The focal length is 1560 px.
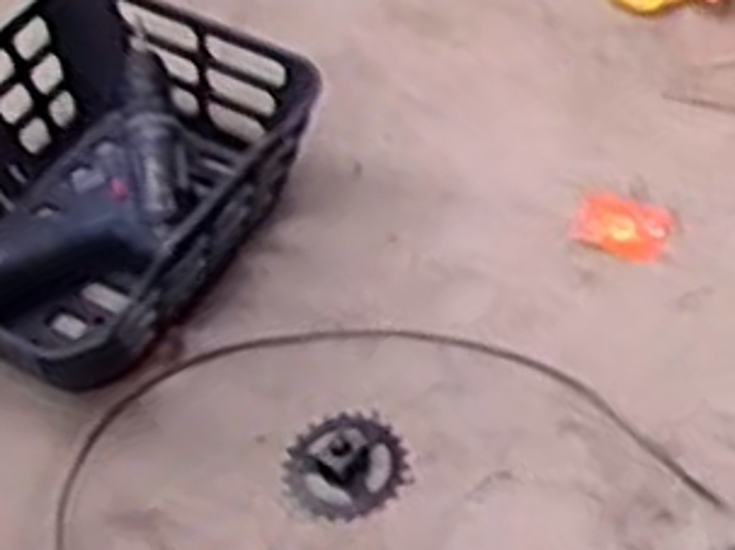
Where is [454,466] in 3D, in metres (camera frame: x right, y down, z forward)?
(0.062, 0.135, 1.101)

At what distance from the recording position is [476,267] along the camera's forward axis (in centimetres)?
121.0

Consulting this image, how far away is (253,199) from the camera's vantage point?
1.201 m

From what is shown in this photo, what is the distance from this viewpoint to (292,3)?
142.9 centimetres

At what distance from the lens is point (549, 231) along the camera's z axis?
1219mm

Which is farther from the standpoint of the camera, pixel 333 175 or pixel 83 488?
pixel 333 175

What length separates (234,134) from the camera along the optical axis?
4.254 feet

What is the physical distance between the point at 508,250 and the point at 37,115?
40.8 centimetres

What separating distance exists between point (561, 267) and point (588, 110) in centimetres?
17.2

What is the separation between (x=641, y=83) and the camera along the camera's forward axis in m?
1.323

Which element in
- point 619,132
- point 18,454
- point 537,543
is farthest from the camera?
point 619,132

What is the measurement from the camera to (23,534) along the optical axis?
111.5 centimetres

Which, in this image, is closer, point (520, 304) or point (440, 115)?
point (520, 304)

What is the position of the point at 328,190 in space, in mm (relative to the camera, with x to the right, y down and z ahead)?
(-31, -68, 1261)

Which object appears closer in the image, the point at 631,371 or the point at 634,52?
the point at 631,371

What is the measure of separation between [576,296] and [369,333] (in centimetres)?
16.1

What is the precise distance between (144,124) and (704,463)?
0.516 m

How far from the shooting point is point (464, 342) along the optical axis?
1.174 meters

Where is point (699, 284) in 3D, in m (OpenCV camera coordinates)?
(0.256, 0.008, 1.184)

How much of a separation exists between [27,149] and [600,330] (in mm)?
492

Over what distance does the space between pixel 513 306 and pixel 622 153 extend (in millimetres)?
175

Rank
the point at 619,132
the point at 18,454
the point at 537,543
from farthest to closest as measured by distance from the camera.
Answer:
the point at 619,132, the point at 18,454, the point at 537,543

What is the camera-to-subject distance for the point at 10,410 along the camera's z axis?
118.3 centimetres
